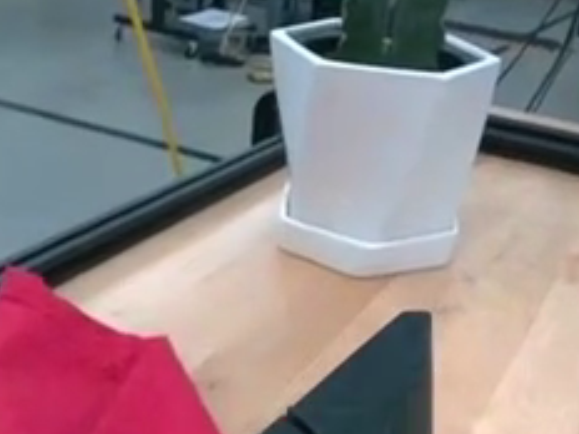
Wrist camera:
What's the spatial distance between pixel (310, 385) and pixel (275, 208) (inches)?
8.6 inches.
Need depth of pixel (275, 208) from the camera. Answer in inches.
23.6 inches.
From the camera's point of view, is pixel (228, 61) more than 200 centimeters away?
Yes.
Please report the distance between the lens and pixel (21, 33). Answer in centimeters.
484.0 centimeters.
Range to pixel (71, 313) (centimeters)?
42.8 centimeters.
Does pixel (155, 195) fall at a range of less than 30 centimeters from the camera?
No.
